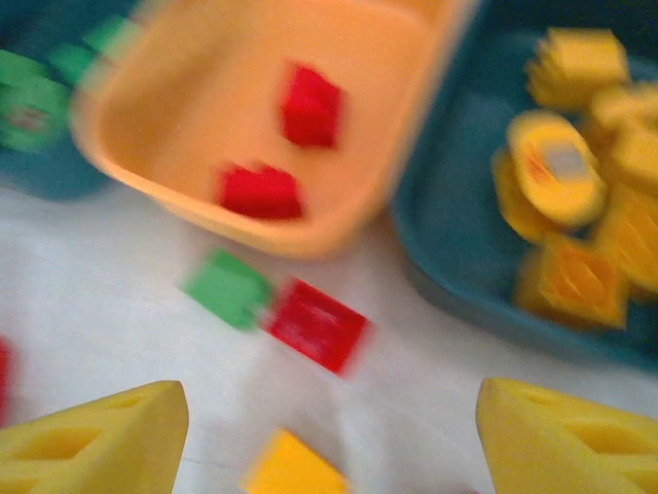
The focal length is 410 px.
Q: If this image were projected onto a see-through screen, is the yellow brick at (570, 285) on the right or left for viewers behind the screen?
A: Left
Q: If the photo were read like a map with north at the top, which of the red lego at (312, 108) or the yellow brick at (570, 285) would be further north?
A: The red lego
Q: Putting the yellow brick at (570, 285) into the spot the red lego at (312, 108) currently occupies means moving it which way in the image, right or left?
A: Left
